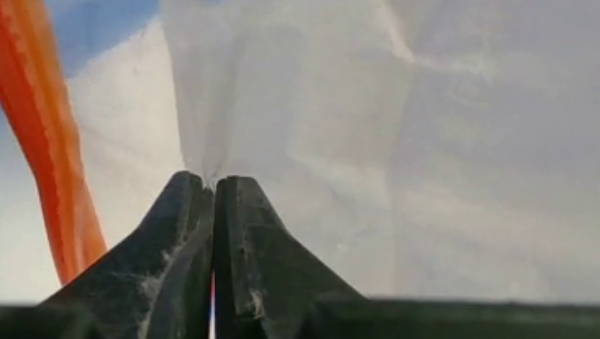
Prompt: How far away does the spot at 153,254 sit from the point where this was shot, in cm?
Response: Its depth is about 10.0 centimeters.

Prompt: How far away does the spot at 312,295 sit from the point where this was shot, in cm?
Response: Its depth is about 8.8 centimeters.

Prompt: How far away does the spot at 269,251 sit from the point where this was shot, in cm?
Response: Its depth is about 10.2 centimeters.

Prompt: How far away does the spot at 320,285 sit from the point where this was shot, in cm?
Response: Its depth is about 9.1 centimeters.

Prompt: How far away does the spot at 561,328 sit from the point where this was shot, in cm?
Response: Its depth is about 3.5 centimeters.

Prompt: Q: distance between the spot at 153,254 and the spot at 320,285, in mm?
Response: About 25 millimeters.

